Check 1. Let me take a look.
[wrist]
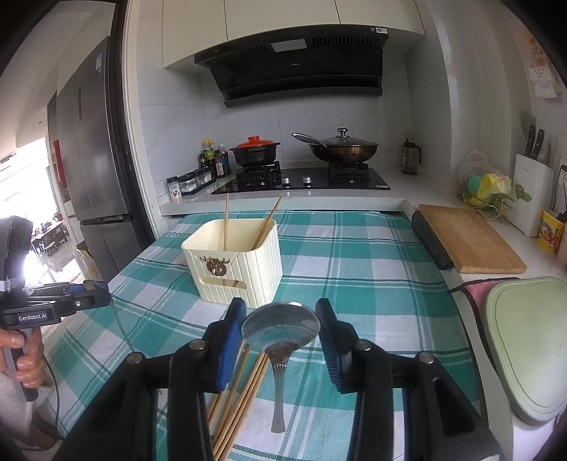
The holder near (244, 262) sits 0.338 m from the camera.
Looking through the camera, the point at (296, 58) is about 0.776 m away.
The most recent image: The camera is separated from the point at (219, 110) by 1.158 m.
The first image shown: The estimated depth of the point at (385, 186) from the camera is 0.749 m.
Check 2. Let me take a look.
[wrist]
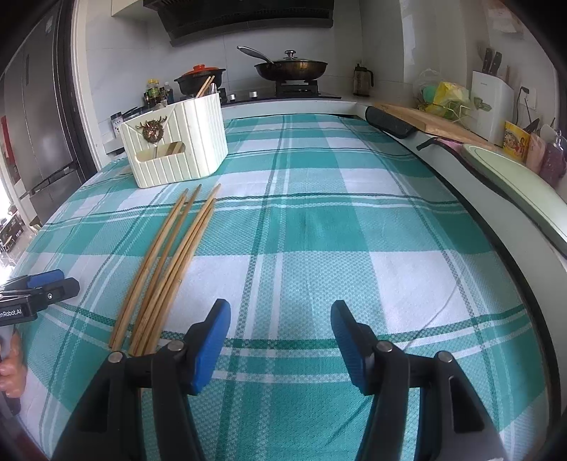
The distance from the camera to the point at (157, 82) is 0.868 m.
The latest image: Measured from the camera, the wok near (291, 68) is 0.644 m away.
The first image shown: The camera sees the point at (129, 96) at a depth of 0.590 m.
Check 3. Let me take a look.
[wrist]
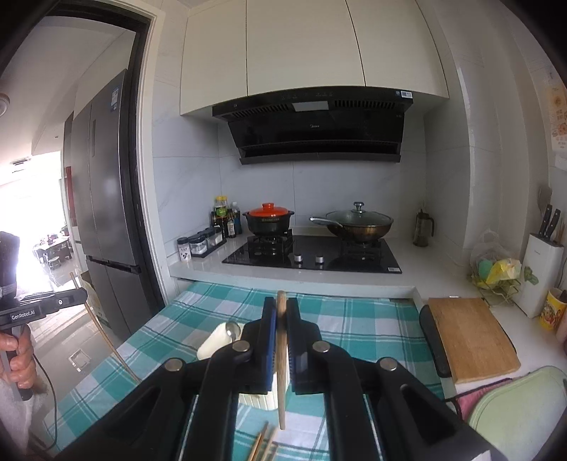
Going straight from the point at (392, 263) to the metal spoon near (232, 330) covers 0.690 m.
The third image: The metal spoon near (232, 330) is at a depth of 0.443 m.
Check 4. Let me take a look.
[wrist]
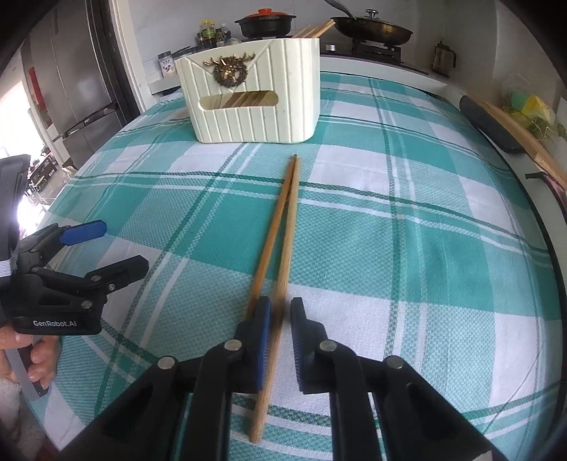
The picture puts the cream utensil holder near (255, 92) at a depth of 0.191 m.
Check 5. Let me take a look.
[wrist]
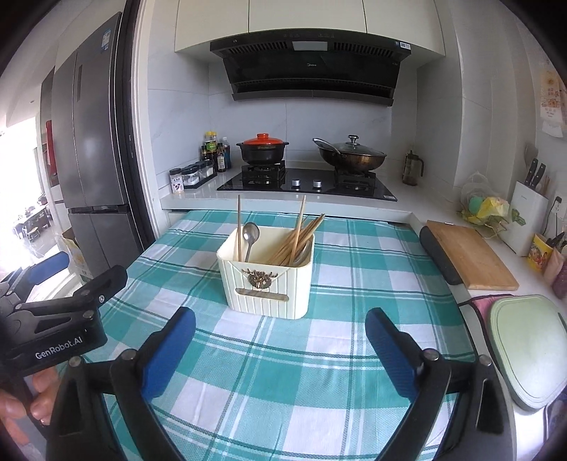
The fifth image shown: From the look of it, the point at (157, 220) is 0.854 m from the camera.
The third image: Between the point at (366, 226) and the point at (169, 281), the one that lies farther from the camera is the point at (169, 281).
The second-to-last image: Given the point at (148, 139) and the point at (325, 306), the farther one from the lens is the point at (148, 139).
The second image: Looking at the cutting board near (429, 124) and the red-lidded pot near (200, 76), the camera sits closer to the cutting board.
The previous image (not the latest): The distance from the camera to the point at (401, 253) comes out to 0.141 m.
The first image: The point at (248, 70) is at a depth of 0.851 m.
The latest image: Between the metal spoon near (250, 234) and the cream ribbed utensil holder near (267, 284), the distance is 0.132 m.
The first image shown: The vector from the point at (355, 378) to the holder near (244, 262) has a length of 0.285 m.
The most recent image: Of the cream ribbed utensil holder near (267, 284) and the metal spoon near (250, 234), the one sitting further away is the metal spoon.
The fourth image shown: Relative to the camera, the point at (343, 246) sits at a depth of 0.149 m.
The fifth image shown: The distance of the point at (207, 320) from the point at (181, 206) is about 0.622 m.
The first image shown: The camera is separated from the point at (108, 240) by 1.075 m.
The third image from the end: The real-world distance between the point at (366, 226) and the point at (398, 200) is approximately 0.471 m.
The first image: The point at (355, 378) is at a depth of 0.067 m.
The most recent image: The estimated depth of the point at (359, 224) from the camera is 0.704 m.
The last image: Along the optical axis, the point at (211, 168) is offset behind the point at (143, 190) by 0.325 m.
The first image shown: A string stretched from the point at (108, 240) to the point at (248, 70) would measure 1.293 m.
